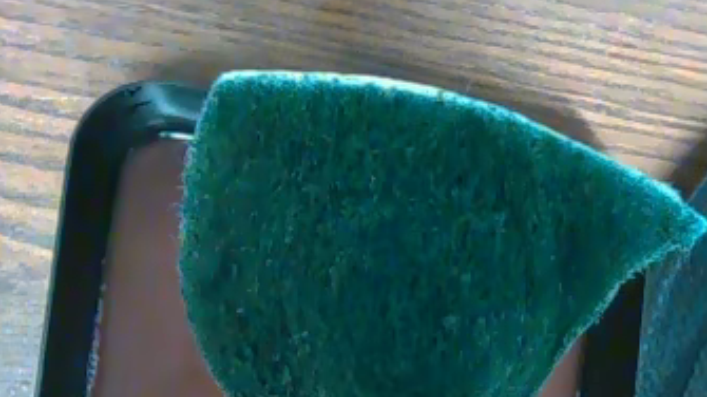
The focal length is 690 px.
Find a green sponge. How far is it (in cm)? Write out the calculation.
Position in the image: (418, 235)
Endpoints: (199, 125), (537, 391)
Span in the image = sqrt((537 - 199)^2 + (391 - 125)^2) = 430 px
Actual span ≈ 5.8 cm
Distance from the camera = focal length * actual span / span in the image = 690 * 5.8 / 430 = 9.3 cm
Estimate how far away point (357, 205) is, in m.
0.088
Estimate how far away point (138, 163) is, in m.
0.231
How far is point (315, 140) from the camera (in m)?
0.091
